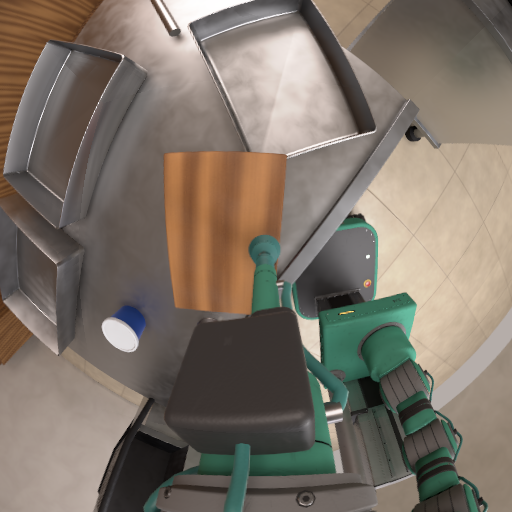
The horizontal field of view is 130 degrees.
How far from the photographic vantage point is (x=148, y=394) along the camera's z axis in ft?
2.13

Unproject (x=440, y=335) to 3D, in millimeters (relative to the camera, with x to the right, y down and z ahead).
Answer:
(1871, 806, 1653)

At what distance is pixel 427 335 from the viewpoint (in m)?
1.65

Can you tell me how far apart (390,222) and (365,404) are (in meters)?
1.12

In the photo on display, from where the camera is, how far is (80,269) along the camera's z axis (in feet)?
1.47

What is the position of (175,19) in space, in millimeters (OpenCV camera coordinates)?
(-155, -454, 241)

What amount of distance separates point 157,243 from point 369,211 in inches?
49.15

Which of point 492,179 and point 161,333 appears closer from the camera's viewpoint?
point 161,333

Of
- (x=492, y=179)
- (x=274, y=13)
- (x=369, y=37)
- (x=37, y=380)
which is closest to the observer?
(x=274, y=13)

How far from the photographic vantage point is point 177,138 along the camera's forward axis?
0.34 meters

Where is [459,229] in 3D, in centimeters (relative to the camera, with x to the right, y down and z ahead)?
(158.2, -20.6, 124.5)

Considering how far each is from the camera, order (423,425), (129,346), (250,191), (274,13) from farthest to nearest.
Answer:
(129,346), (423,425), (274,13), (250,191)

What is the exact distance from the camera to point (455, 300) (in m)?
1.49

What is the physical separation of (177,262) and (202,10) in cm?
47.1

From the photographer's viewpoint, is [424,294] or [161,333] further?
[424,294]

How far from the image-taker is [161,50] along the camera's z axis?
271mm

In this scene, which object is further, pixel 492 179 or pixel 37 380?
pixel 37 380

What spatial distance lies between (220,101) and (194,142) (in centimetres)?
8.5

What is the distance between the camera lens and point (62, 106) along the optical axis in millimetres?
295

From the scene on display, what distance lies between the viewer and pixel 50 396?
155.1 centimetres

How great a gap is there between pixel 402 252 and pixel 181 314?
1.48 metres

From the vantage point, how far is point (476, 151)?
995mm

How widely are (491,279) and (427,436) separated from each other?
2379 millimetres
